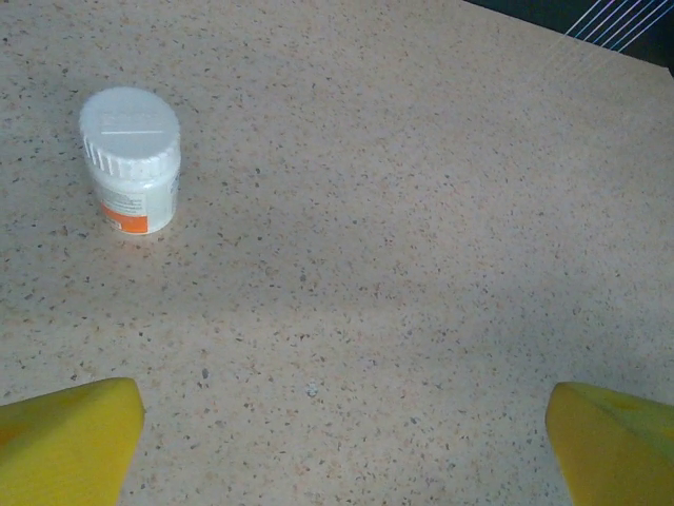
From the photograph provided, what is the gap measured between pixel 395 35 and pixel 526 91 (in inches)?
6.69

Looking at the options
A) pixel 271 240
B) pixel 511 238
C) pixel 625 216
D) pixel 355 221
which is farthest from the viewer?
pixel 625 216

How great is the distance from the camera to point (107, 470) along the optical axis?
83 mm

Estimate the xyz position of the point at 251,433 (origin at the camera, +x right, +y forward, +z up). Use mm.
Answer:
(-48, 229, -102)

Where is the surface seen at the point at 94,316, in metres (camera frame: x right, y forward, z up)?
(-0.132, 0.221, -0.035)

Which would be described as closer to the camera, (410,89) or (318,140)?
(318,140)

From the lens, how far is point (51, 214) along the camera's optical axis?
0.759 feet

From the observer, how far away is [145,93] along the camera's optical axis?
0.621ft

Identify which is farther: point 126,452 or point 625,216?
point 625,216

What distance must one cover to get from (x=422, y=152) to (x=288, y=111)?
4.88 inches

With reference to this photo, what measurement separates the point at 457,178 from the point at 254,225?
0.194 m

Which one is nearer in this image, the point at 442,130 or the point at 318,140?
the point at 318,140

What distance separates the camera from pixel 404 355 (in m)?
0.283

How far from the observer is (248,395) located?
23.5 centimetres

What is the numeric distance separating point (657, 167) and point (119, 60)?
0.608m

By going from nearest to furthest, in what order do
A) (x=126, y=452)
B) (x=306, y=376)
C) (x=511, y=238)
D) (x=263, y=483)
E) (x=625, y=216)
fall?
(x=126, y=452), (x=263, y=483), (x=306, y=376), (x=511, y=238), (x=625, y=216)

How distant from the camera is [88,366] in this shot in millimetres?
212

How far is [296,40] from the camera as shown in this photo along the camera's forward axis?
356 mm

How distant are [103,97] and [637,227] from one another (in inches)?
20.31

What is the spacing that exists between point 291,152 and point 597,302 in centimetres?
31.1

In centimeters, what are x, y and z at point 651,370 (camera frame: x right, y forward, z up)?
(28.9, 37.2, -10.8)

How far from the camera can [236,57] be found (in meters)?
0.324

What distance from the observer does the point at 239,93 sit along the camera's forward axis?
31.2 cm
